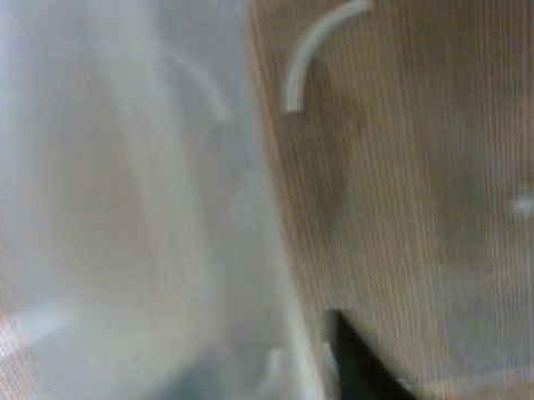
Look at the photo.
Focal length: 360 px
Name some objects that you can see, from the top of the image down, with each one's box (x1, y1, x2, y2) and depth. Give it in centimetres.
- white curved plastic piece: [285, 0, 373, 112]; 11.0 cm
- white curved plastic piece: [161, 46, 230, 123]; 11.1 cm

